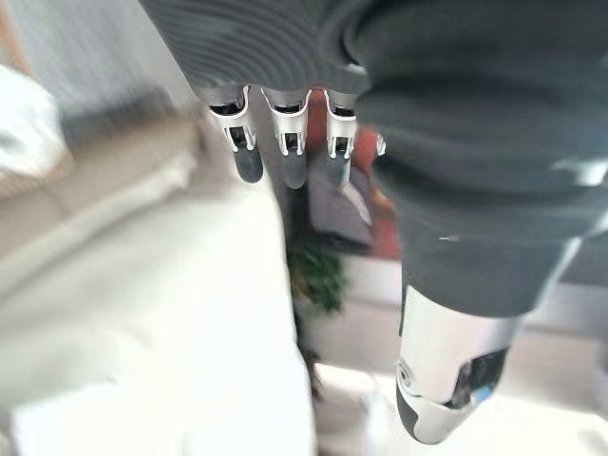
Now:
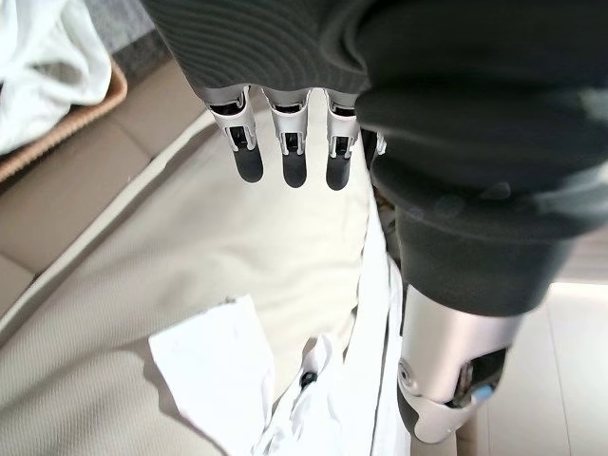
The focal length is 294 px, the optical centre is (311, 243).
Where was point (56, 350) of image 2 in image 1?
out of view
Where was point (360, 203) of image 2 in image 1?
[269, 293]
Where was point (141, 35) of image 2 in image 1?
[97, 108]
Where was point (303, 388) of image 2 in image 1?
out of view
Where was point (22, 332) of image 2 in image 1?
out of view
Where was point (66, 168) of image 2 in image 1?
out of view
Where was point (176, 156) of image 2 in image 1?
[94, 224]
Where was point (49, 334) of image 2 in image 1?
out of view
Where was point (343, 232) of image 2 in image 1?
[245, 319]
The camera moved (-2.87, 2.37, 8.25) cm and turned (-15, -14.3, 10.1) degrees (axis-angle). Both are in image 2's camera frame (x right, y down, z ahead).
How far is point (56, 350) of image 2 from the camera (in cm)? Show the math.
Same point in image 1: out of view, so can't triangulate
Depth ≈ 28.0 cm
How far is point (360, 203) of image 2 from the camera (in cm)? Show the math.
Same point in image 1: (269, 293)
Lens distortion: small
Without the rotation = (269, 293) rotated by (15, 14.3, -10.1) degrees = (345, 215)
Parallax in x = 345 − 360 = -15 px
Pixels from centre = 345 − 311 = 34 px
Depth = (focal length × move right − pixels from centre × move ahead) ÷ parallax = (294 × (-2.87) − 34 × 8.25) ÷ (-15) = (-843.78 − 280.5) ÷ (-15) = -1124.28 ÷ (-15) = 75.0 cm
